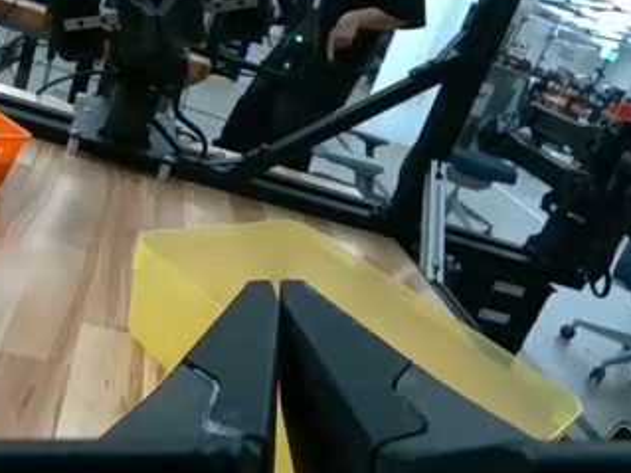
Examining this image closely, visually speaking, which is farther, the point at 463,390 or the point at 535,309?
the point at 535,309

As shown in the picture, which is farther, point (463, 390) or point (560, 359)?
point (560, 359)

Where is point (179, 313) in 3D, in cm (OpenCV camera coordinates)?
(-8.3, 4.6, 38.0)

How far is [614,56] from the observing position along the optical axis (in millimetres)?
4118

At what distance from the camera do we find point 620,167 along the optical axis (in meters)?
0.881

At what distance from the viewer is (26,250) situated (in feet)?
1.546

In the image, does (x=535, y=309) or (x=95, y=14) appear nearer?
(x=95, y=14)

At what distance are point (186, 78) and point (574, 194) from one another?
549 millimetres

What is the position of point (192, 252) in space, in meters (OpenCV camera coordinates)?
(-0.091, 0.012, 0.464)

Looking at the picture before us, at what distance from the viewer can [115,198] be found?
0.629 meters

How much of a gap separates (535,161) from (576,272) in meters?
0.177

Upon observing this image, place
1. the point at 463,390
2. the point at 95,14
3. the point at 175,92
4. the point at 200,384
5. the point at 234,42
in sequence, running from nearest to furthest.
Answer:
the point at 200,384
the point at 463,390
the point at 95,14
the point at 234,42
the point at 175,92

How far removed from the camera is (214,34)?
1.866ft

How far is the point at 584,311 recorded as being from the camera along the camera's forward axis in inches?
146.68

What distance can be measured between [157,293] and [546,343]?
3.229 metres

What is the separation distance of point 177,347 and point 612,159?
0.719m

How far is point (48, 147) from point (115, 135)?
0.079 meters

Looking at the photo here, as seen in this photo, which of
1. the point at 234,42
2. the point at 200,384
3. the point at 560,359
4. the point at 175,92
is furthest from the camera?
the point at 560,359

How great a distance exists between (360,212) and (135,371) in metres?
0.487

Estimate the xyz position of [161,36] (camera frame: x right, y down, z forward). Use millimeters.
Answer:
(-128, -166, 513)

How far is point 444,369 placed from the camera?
0.488 m

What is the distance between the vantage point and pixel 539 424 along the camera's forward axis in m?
0.453

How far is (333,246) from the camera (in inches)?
21.09
